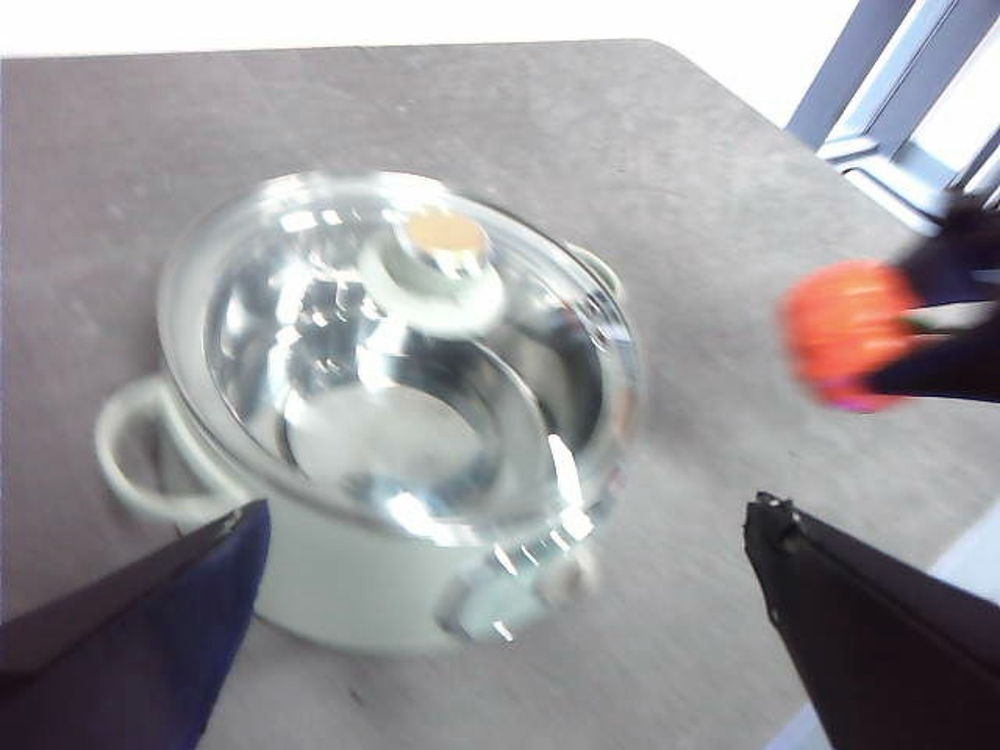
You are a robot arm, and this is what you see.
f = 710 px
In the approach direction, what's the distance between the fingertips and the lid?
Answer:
roughly 35 centimetres
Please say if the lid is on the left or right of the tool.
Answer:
left
